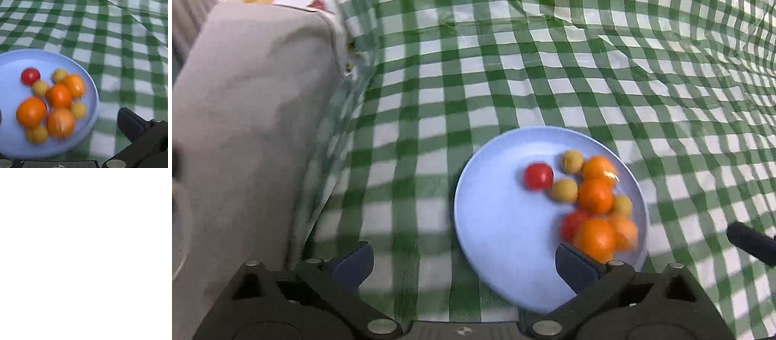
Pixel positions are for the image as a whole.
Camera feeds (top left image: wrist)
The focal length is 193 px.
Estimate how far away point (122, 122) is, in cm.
12.4
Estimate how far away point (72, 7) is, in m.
0.492
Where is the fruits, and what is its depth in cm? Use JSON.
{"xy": [53, 104], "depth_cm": 25.6}
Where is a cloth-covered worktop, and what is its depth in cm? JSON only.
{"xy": [151, 50], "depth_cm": 38.0}
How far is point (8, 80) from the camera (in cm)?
30.6
